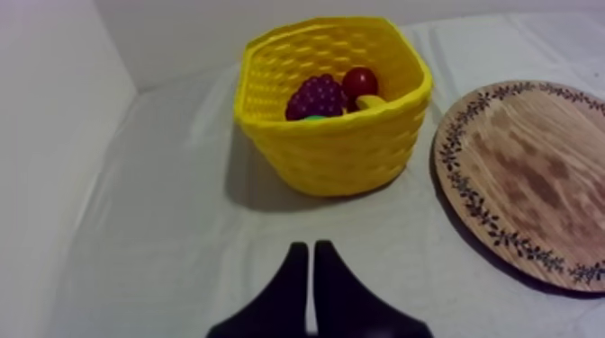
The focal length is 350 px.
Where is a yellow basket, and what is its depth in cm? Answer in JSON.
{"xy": [337, 155], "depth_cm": 29.6}
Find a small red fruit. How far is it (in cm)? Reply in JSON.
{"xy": [360, 81], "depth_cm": 43.4}
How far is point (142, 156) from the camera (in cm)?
48.9
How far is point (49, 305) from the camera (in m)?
0.322
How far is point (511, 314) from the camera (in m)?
0.220
